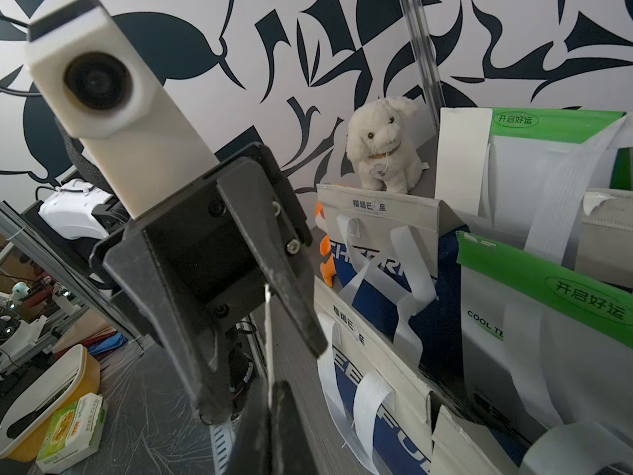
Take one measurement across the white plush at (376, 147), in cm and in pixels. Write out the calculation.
Actual size ≈ 16.0 cm
Opposite edges: (346, 150), (413, 144)
Size in pixels = √((413 - 346)² + (150 - 144)²) = 67 px
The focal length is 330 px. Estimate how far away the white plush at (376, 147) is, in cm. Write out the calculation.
Depth = focal length × actual size / size in pixels = 330 × 16.0 / 67 = 78.8 cm
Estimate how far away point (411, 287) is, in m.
0.382
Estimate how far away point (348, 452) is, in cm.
46.6
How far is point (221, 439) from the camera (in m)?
0.569
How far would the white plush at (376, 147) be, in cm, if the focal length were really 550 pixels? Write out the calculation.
Depth = focal length × actual size / size in pixels = 550 × 16.0 / 67 = 131.3 cm
